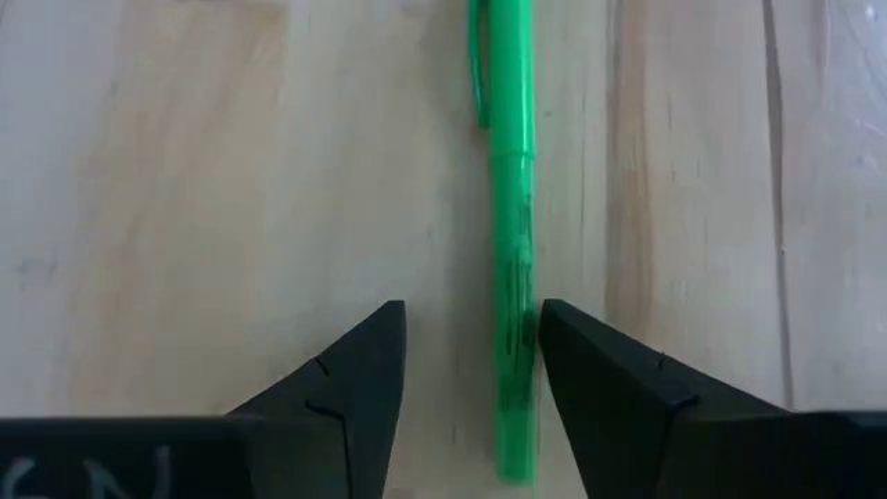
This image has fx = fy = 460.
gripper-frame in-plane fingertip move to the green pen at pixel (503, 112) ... right 0.1 inches, then up 1.9 inches
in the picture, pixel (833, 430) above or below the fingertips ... below
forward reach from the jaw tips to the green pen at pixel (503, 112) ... 0.5 inches
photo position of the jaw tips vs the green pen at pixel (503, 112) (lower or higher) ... lower
